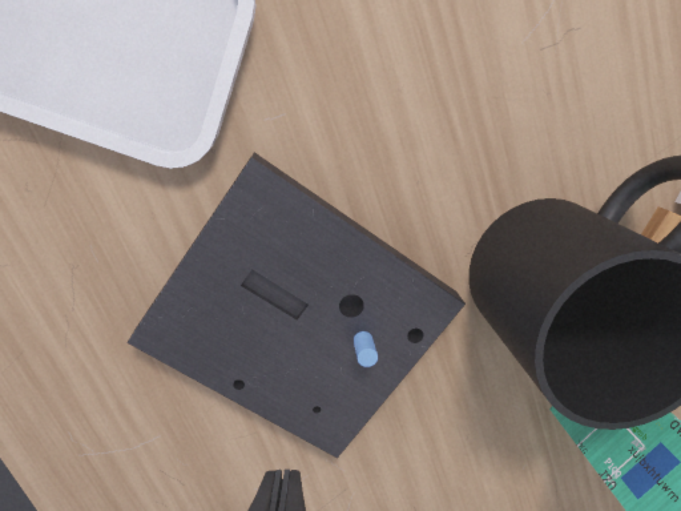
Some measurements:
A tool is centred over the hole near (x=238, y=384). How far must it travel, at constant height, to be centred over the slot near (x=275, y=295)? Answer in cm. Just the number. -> 5.0
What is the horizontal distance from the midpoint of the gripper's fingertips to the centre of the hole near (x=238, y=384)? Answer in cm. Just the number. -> 4.6
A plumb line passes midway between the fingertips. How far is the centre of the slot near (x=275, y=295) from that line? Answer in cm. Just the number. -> 0.8
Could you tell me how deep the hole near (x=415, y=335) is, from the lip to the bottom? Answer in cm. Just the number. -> 1.1
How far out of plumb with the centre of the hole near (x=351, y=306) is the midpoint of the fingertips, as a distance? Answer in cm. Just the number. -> 3.0
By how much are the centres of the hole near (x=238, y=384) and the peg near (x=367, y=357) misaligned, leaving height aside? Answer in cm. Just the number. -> 6.4
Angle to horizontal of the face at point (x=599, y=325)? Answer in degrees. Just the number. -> 90
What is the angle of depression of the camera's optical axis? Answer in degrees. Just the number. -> 71
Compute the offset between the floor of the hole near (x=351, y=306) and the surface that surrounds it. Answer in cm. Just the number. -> 1.2
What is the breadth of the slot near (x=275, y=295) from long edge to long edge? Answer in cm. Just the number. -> 1.0
